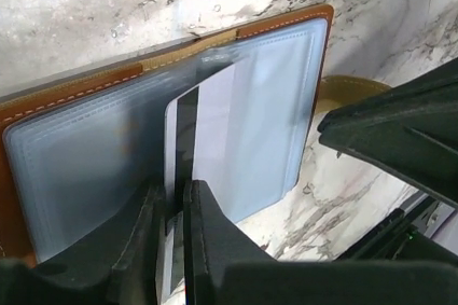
Query: Where's the wallet at (51, 160) relative to the claw, left or right?
Result: Left.
Query: Where along the depth axis is the wallet at (51, 160), counting from the camera in mm?
Result: 123 millimeters.
